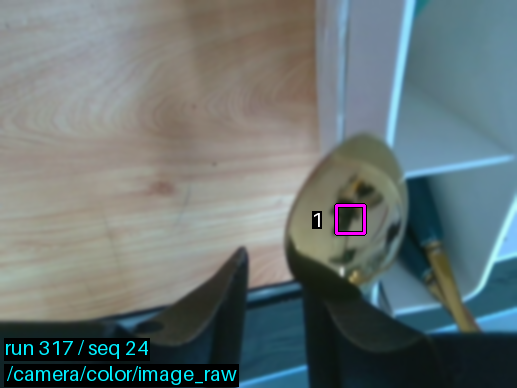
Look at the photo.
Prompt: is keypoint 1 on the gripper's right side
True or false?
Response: true

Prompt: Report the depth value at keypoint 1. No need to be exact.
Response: 0.09 m

